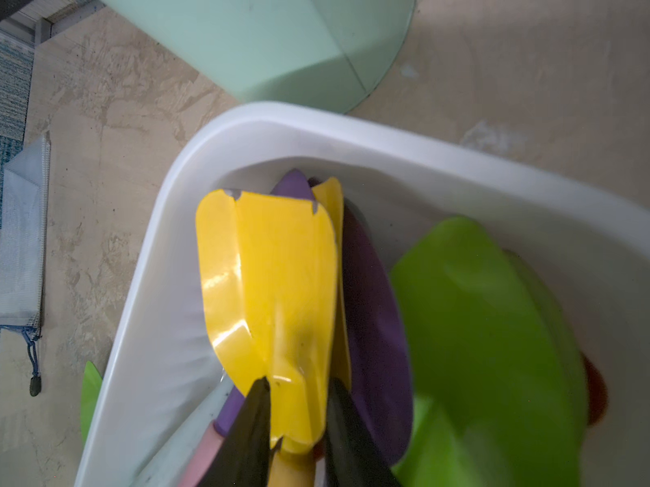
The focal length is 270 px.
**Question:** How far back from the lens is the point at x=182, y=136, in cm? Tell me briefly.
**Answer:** Somewhere near 20.4 centimetres.

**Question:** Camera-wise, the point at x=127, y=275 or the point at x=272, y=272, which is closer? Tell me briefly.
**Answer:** The point at x=272, y=272, I think.

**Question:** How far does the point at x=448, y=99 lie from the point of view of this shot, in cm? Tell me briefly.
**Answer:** Depth: 12.6 centimetres.

